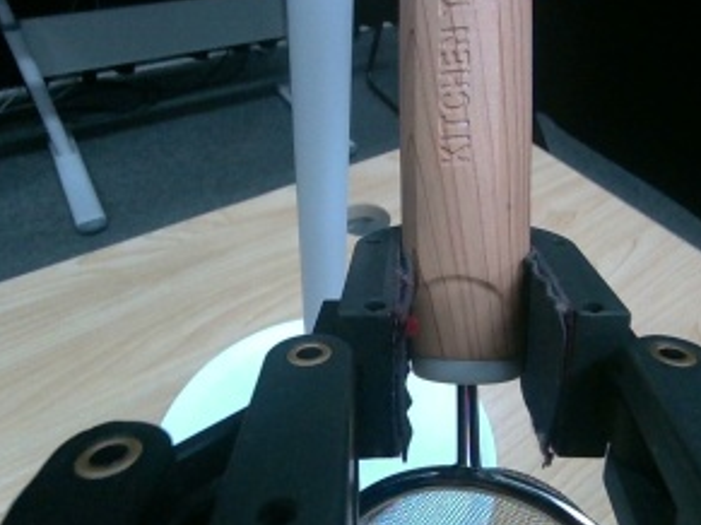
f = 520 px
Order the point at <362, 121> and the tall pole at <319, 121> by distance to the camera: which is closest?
The tall pole at <319, 121>

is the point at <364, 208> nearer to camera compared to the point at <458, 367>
No

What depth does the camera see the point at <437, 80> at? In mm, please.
91 mm

